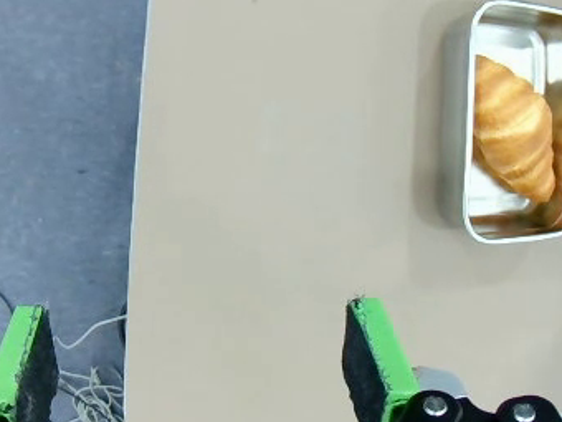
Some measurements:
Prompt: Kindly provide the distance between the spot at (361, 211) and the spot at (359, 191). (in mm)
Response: around 16 mm

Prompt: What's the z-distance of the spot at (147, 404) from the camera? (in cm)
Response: around 45.0 cm

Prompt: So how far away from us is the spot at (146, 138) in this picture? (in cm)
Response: around 41.3 cm

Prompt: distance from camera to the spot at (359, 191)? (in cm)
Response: around 46.8 cm

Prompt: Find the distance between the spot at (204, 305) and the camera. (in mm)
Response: around 449 mm

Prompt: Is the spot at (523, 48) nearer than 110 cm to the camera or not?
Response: yep

